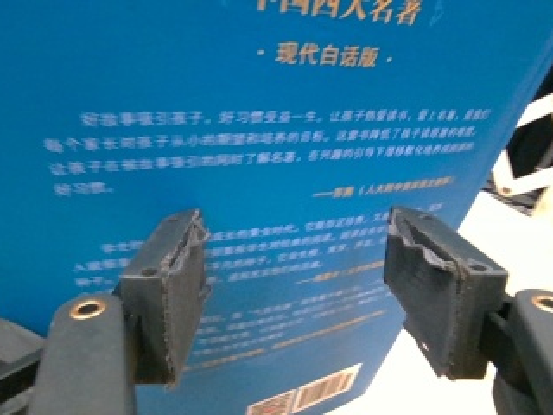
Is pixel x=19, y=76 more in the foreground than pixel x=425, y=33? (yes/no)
yes

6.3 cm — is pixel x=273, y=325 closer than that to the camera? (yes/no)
no

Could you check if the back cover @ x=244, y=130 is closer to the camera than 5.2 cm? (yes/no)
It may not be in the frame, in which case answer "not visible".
no

